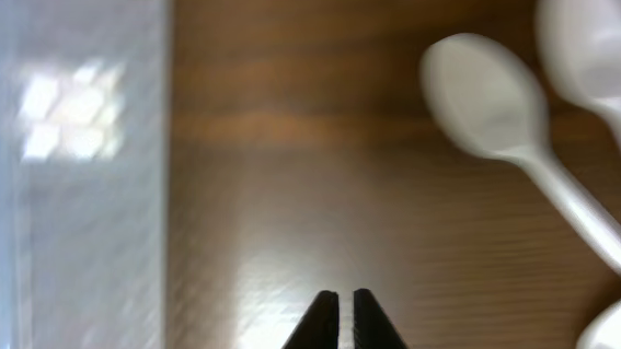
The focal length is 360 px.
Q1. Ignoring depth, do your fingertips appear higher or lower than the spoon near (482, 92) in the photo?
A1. lower

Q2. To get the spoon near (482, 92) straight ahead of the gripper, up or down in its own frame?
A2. up

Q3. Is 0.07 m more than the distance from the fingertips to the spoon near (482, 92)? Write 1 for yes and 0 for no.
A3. 0

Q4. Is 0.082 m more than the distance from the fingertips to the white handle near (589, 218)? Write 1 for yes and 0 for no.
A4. 0

